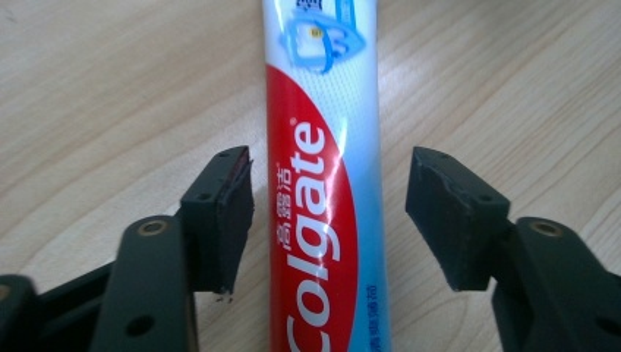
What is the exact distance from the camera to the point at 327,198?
9.8 centimetres

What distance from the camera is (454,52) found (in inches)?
5.90

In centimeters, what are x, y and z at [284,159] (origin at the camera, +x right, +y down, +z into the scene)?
(-0.8, -0.6, 10.3)

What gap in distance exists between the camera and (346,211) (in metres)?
0.099

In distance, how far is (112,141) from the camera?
129 millimetres

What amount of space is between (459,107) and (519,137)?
3.0 centimetres

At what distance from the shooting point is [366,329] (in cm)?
9.7

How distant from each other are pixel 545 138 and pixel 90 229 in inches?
7.73

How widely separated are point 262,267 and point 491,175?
4.12 inches

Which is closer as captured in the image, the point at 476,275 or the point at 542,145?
the point at 476,275

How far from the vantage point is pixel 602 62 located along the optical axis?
0.154 metres

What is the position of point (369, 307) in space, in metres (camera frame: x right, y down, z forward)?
(0.018, 0.040, 0.098)

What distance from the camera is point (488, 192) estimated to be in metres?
0.075

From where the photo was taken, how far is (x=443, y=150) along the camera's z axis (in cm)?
13.9

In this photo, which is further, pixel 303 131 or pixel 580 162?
pixel 580 162

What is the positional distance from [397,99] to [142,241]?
0.382ft

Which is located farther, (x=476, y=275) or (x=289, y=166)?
(x=289, y=166)

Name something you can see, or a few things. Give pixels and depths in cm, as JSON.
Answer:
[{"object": "toothpaste tube", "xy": [322, 182], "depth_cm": 9.9}]
